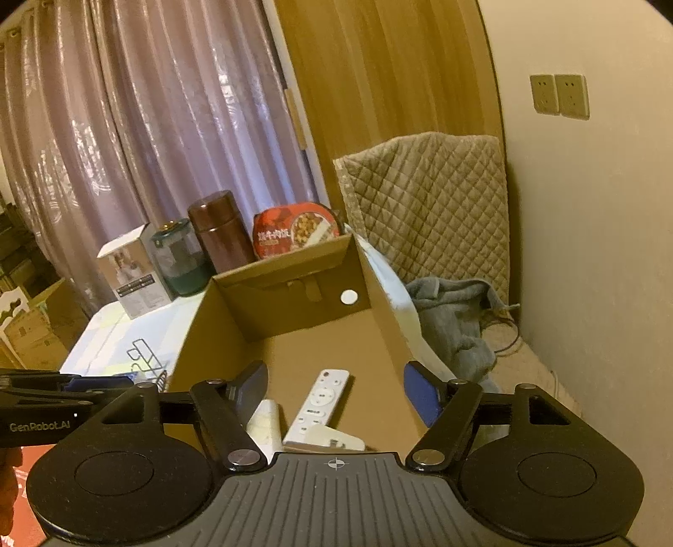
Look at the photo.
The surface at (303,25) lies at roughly 49.7 cm from the camera.
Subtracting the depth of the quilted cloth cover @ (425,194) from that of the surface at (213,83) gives 47.2 cm.
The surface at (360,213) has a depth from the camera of 67.3 cm.
